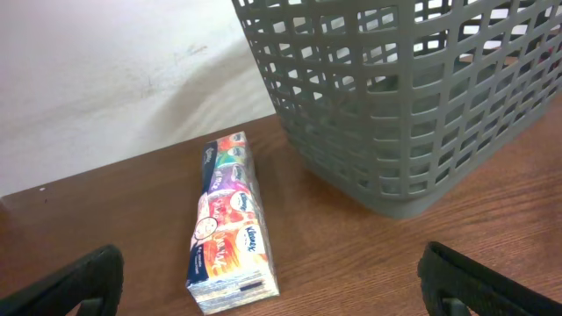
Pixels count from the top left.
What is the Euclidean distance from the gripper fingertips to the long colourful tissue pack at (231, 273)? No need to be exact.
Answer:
The long colourful tissue pack at (231, 273) sits 0.17 meters from the gripper's fingertips.
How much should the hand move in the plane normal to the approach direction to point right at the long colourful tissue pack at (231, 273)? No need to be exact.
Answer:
Aligning the claw with the long colourful tissue pack at (231, 273) in the gripper's frame takes 0.04 meters to the left and 0.12 meters down.
